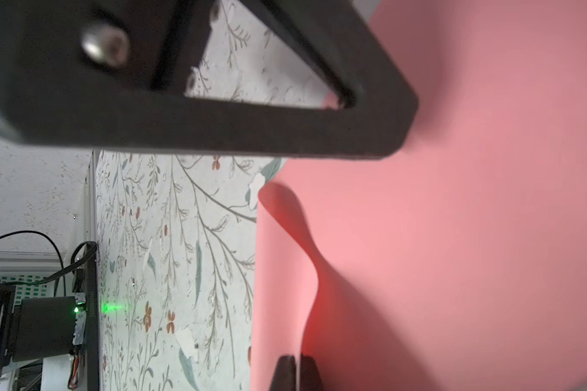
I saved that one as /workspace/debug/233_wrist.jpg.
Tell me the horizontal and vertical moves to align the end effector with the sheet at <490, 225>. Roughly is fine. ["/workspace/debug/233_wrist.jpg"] Just 4 centimeters to the right and 6 centimeters up.
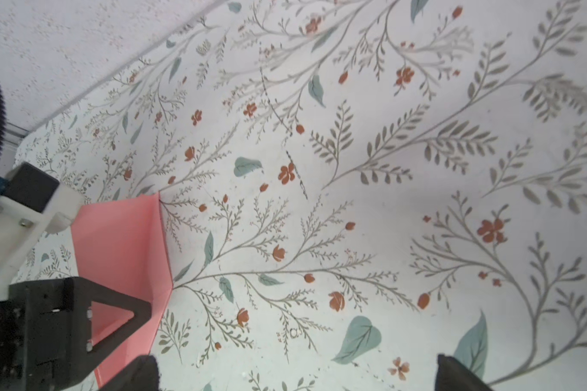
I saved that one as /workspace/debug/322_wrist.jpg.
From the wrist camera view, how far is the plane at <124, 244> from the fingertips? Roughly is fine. approx 25 centimeters
